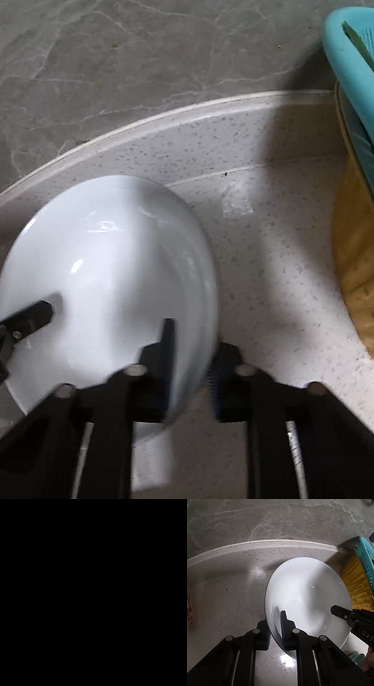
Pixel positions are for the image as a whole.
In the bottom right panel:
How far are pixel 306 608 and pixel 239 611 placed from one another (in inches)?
5.38

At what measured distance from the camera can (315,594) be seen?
0.190 metres

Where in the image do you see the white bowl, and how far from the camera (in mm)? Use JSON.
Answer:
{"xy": [307, 597], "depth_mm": 186}

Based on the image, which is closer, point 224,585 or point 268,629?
point 268,629

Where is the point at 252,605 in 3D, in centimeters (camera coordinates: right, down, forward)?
(-5.5, 2.6, 16.9)

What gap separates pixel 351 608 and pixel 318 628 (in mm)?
87

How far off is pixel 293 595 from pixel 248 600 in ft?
0.295

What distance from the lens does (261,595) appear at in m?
0.182

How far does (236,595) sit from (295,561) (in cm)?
13.2

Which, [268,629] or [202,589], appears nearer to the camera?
[268,629]

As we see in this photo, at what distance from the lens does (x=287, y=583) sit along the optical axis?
16.3 cm

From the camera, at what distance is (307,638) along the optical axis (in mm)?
66

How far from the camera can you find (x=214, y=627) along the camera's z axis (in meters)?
0.133

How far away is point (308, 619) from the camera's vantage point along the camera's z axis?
175 millimetres

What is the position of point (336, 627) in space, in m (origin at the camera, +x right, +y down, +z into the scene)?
(0.122, 0.076, 0.153)

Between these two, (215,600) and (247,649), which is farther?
(215,600)

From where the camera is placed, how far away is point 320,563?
0.162 metres

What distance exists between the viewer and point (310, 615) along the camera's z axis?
17.8cm
